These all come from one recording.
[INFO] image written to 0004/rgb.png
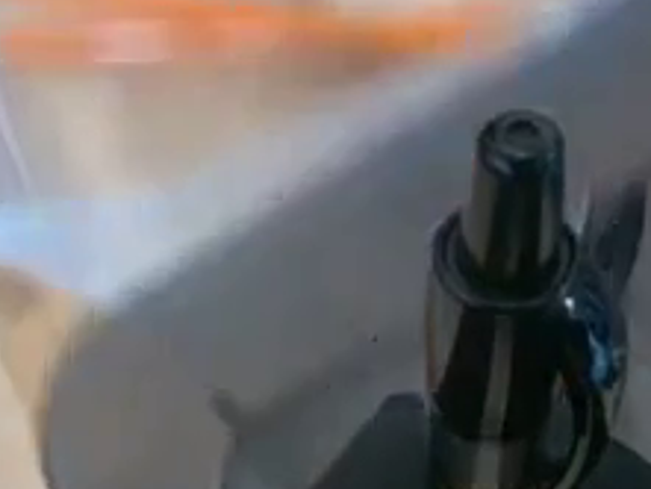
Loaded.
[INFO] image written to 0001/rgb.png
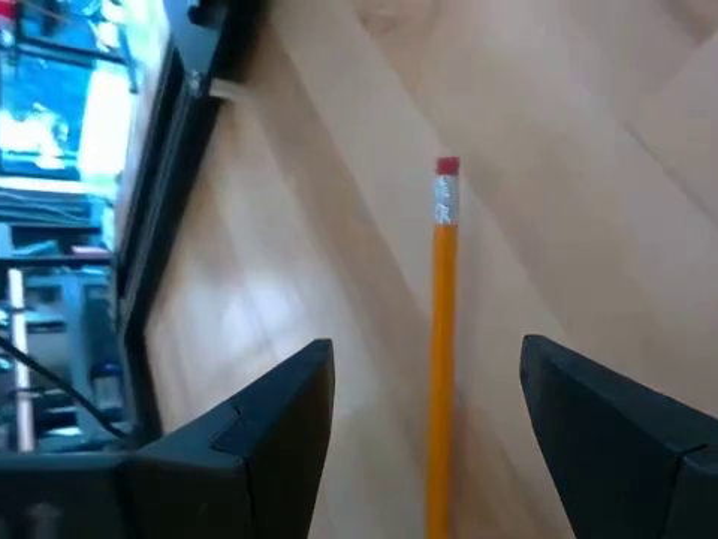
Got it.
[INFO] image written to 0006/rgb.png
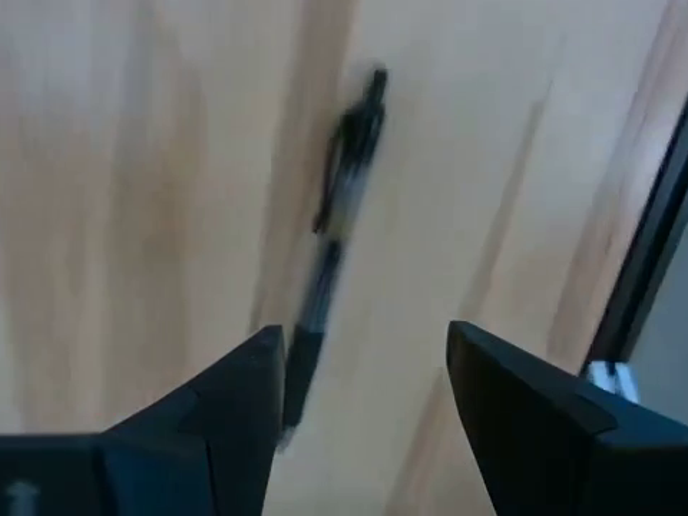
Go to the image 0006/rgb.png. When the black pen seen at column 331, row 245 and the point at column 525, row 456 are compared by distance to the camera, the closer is the point at column 525, row 456.
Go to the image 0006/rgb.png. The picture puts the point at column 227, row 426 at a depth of 6.3 centimetres.
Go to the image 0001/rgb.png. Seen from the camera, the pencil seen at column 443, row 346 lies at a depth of 15.5 centimetres.
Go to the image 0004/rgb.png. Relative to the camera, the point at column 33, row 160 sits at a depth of 28.8 centimetres.
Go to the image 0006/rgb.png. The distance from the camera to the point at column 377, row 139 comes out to 15.4 centimetres.
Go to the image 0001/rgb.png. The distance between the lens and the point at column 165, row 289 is 42.2 centimetres.
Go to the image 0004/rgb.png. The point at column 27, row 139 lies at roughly 29.1 centimetres from the camera.
